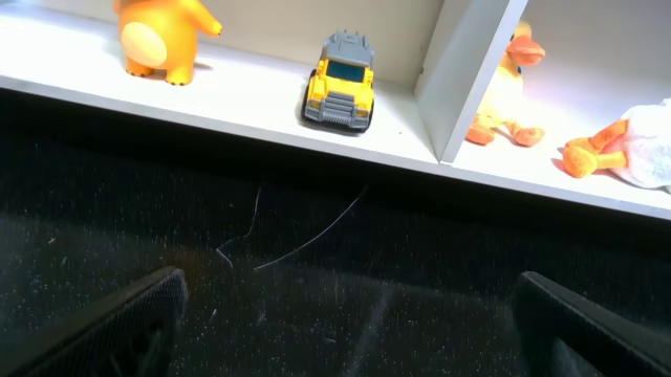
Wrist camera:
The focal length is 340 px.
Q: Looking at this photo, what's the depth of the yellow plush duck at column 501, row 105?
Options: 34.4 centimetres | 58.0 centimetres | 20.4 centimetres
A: 34.4 centimetres
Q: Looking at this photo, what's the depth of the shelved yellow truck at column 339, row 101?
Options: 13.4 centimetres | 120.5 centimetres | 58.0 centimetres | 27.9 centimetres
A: 27.9 centimetres
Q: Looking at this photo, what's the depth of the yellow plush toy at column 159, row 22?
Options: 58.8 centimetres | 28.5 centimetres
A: 28.5 centimetres
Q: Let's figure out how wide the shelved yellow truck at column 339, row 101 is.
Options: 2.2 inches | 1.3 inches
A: 2.2 inches
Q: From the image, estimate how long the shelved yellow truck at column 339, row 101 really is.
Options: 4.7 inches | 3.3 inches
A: 3.3 inches
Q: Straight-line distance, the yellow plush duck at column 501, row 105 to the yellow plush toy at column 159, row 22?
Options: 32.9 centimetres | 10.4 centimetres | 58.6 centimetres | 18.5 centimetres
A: 32.9 centimetres
